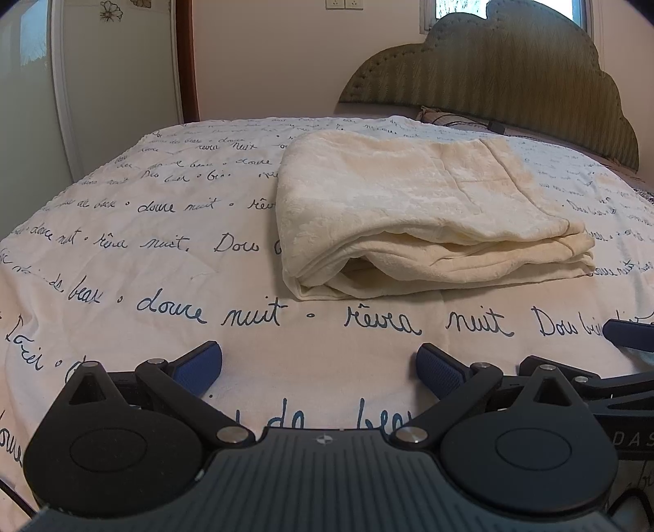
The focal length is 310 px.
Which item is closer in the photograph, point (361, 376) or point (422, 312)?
point (361, 376)

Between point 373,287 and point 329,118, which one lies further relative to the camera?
point 329,118

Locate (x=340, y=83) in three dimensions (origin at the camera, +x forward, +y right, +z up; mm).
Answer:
(1214, 77, 881)

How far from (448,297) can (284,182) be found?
5.30 inches

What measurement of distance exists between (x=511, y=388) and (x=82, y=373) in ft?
0.444

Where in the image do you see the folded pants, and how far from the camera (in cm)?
[425, 213], 15.1 cm

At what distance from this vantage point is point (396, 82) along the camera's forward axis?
1159mm

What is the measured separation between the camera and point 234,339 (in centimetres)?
14.7

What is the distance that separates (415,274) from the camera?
0.508 feet

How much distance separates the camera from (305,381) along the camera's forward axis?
5.10 inches

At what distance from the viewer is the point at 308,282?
0.166 metres

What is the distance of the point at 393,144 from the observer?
28.2 cm

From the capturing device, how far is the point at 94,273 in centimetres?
18.1

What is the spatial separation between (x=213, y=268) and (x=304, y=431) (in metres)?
0.150

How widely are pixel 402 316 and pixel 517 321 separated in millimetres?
75

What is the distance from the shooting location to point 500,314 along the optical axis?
0.161 meters

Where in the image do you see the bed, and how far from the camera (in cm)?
(164,254), 20.2 cm

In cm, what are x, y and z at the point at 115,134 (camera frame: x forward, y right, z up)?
(81.1, -73.7, 49.8)

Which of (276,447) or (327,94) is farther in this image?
(327,94)
